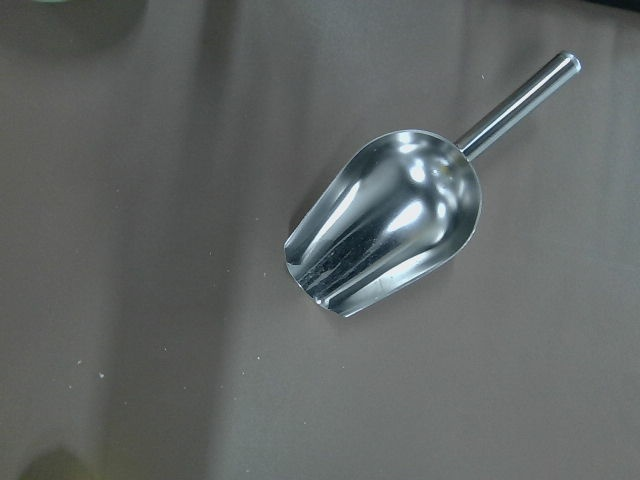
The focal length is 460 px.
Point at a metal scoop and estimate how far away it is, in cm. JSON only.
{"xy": [390, 235], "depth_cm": 32.8}
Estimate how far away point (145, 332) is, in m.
0.35
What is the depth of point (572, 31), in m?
0.35
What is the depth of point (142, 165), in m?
0.34
